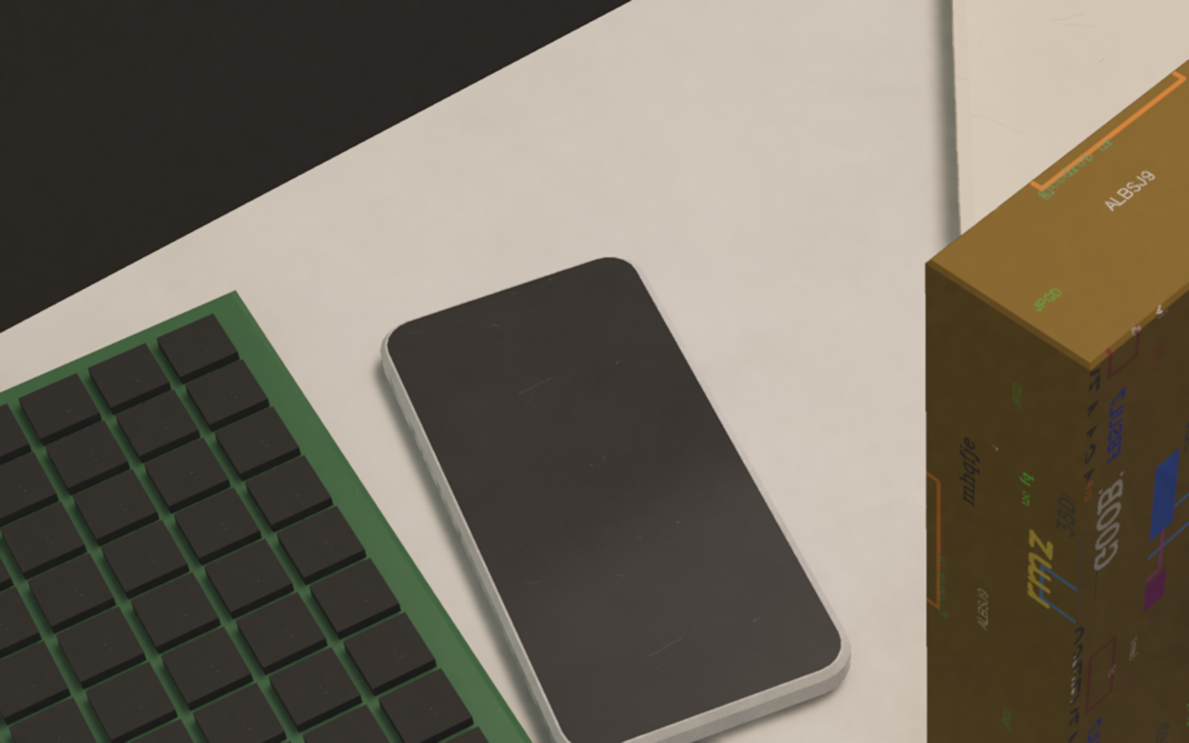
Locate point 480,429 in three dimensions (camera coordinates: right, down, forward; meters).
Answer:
(-0.028, 0.014, 0.712)

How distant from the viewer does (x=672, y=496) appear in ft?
2.271

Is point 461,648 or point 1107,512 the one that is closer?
point 1107,512

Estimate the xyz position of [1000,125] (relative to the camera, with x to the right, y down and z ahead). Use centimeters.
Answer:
(11.0, -6.7, 77.7)

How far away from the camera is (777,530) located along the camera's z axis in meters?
0.682

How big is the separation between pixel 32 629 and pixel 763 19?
284 mm

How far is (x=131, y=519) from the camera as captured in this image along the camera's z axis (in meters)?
0.691

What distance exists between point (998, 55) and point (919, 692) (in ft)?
0.711

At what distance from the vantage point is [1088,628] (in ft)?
1.777

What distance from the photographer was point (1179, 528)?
0.547 meters

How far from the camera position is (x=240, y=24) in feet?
3.059

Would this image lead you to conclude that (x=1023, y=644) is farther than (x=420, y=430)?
No

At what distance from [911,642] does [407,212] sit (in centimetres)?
19.9

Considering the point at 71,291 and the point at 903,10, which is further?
the point at 71,291

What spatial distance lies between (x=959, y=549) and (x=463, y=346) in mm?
210

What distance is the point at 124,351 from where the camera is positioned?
0.733 metres

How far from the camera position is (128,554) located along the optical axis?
0.683 m
